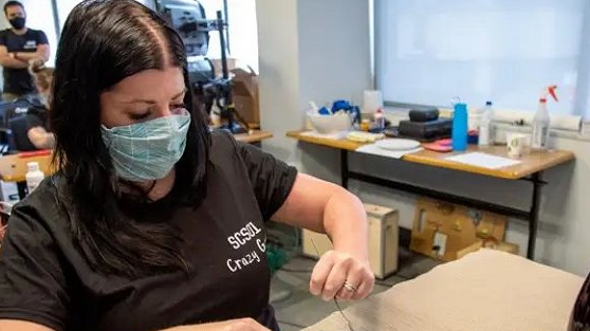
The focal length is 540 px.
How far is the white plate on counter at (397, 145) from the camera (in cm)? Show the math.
Edge pixels: (374, 143), (420, 143)
Real span ≈ 25.0 cm
Apparent span = 420 - 374 = 46 px
Distance = focal length * real span / apparent span = 540 * 25.0 / 46 = 293.5 cm
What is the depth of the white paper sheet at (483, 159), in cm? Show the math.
Edge pixels: (446, 158), (520, 161)
Real span ≈ 35.7 cm
Apparent span = sqrt((520 - 446)^2 + (161 - 158)^2) = 74 px
Distance = focal length * real span / apparent span = 540 * 35.7 / 74 = 260.5 cm
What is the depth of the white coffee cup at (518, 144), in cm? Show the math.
Edge pixels: (518, 132), (518, 159)
Real span ≈ 13.2 cm
Apparent span = 159 - 132 = 27 px
Distance = focal length * real span / apparent span = 540 * 13.2 / 27 = 264.0 cm
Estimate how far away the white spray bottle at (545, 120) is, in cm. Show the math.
Edge pixels: (551, 85), (536, 149)
Real span ≈ 33.1 cm
Apparent span = sqrt((551 - 536)^2 + (149 - 85)^2) = 66 px
Distance = focal length * real span / apparent span = 540 * 33.1 / 66 = 270.8 cm
